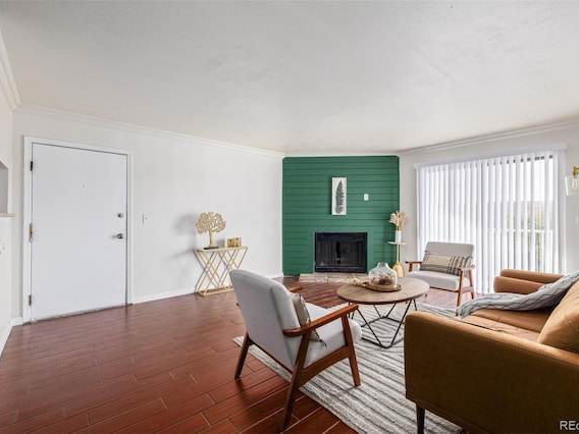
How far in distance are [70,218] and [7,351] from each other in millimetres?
1486

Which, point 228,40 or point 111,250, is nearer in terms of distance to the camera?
point 228,40

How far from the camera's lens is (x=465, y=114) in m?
3.40

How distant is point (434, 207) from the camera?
4982mm

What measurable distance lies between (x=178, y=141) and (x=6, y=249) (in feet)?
7.66

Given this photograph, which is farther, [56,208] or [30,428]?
[56,208]

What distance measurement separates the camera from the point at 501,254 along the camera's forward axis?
166 inches

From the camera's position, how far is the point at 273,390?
2.03 metres

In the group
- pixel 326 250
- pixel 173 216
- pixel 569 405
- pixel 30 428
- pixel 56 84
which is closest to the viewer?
pixel 569 405

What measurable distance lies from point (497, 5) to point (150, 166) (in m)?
4.06

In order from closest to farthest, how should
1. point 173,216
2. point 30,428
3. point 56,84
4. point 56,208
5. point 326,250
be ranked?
point 30,428 → point 56,84 → point 56,208 → point 173,216 → point 326,250

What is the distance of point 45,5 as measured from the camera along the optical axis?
5.69 feet

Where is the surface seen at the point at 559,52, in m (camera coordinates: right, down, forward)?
(1.96, -1.20, 2.06)

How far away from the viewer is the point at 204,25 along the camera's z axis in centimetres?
187

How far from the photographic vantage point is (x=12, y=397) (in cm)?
202

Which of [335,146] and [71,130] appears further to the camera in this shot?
[335,146]

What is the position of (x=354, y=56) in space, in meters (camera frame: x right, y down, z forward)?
(0.48, -1.19, 2.16)

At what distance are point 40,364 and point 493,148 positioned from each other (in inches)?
231

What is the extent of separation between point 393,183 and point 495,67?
3283mm

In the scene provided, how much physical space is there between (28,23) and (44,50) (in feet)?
1.08

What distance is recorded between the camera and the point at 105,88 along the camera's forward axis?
2.81 metres

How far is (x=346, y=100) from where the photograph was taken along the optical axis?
9.86 feet

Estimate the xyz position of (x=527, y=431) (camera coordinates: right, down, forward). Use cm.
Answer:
(97, 87, 116)
